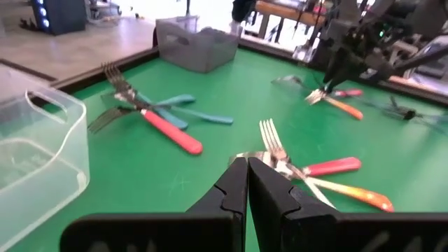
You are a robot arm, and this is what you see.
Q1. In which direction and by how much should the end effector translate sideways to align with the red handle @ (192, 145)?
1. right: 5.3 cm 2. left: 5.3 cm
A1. 2

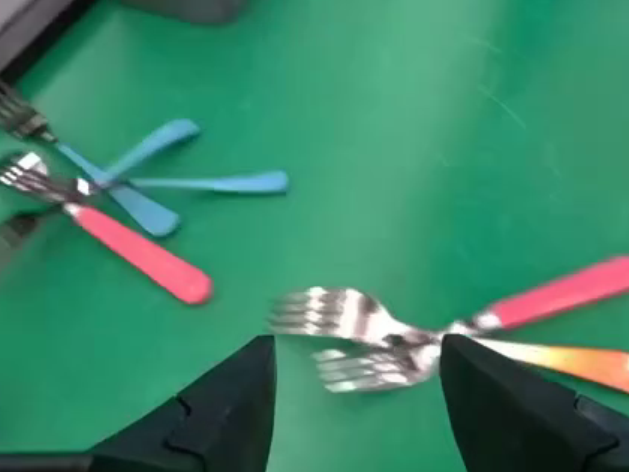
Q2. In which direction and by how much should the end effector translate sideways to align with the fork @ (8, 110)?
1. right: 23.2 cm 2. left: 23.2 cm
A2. 2

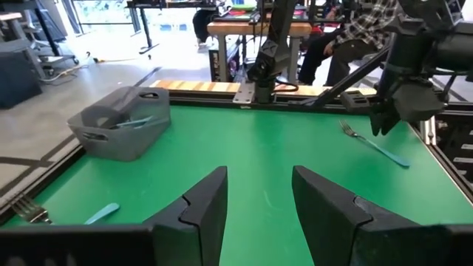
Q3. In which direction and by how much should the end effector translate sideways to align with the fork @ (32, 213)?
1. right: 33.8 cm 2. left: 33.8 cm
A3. 2

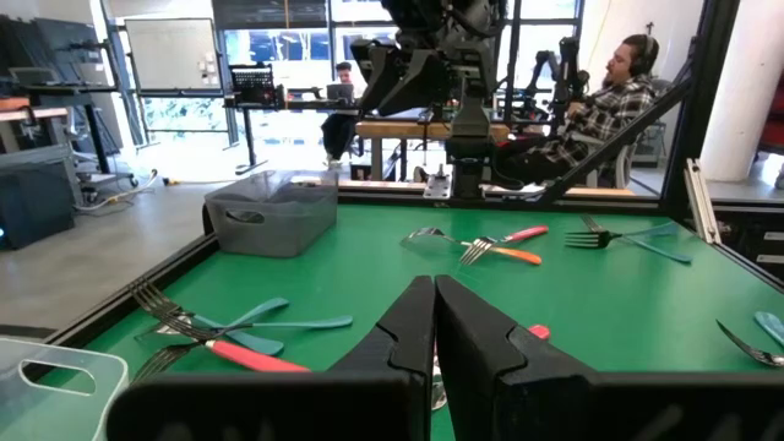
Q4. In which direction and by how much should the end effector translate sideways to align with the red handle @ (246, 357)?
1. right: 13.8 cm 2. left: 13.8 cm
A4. 2

